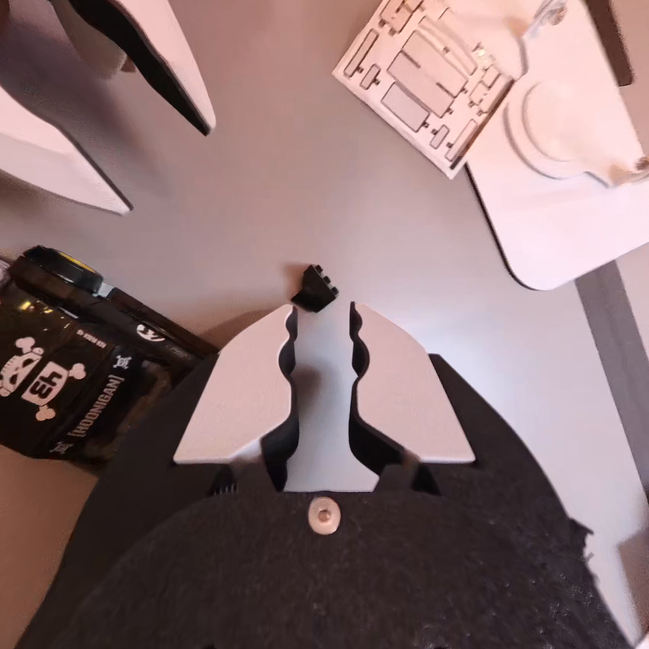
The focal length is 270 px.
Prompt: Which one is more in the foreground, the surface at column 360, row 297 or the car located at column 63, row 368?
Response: car located at column 63, row 368

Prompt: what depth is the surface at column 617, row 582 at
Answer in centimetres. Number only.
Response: 19.9

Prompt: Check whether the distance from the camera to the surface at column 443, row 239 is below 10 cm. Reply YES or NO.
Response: NO.

